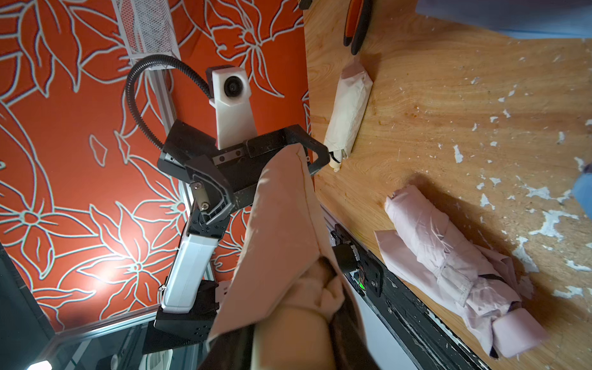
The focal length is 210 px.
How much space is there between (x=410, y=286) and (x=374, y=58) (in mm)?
363

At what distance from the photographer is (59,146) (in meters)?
0.550

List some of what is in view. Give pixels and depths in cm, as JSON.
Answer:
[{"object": "cream umbrella", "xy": [289, 338], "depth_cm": 6.3}]

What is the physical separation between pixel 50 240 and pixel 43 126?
0.310 metres

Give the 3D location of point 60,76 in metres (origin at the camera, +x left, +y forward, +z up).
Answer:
(0.596, 0.513, 0.255)

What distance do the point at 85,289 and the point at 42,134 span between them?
459mm

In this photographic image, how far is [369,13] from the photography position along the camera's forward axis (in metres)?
0.341

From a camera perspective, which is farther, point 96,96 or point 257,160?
point 96,96

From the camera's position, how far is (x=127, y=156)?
604mm

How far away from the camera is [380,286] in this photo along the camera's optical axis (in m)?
0.458

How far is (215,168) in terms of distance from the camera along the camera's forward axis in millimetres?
216

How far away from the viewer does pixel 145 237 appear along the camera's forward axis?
683 millimetres

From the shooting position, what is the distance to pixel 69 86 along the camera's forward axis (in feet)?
1.718

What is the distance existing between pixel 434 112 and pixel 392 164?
0.104 m

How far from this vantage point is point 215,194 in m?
0.225

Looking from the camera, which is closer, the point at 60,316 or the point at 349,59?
the point at 349,59

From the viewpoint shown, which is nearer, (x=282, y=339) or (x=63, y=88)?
(x=282, y=339)

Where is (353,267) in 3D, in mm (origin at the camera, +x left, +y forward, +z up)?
(-137, 524, -185)
